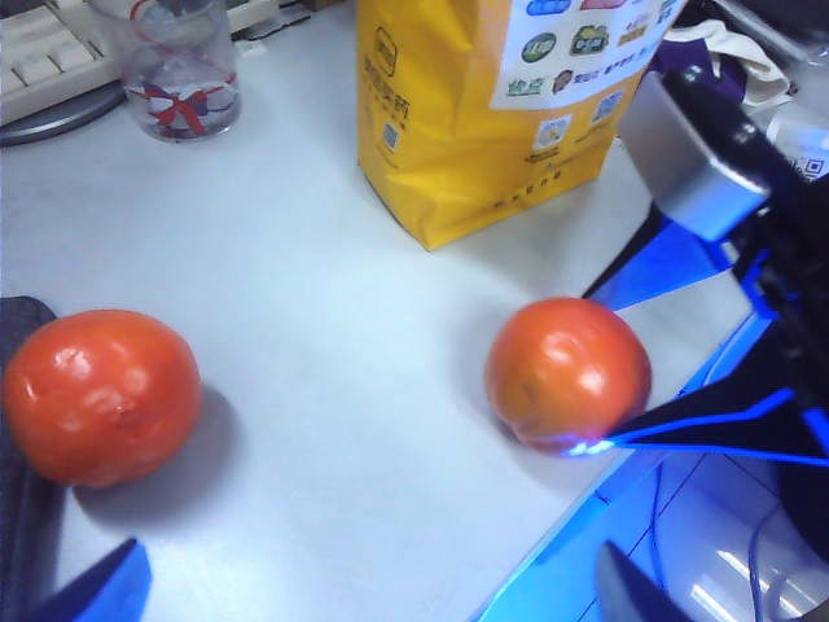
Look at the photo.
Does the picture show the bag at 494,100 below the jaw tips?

No

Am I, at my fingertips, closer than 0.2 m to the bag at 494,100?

No

